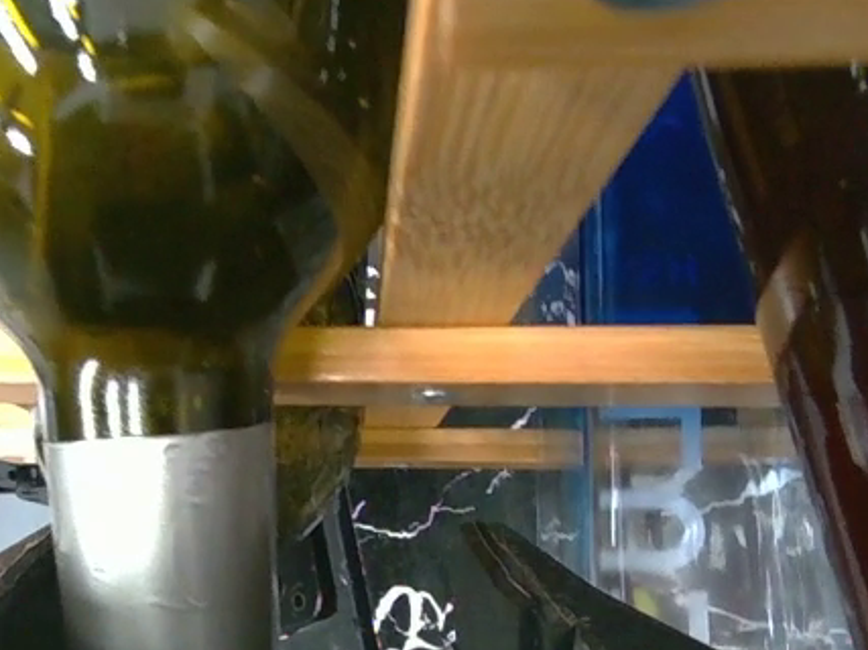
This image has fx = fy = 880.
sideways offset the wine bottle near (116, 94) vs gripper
Maybe 0.012 m left.
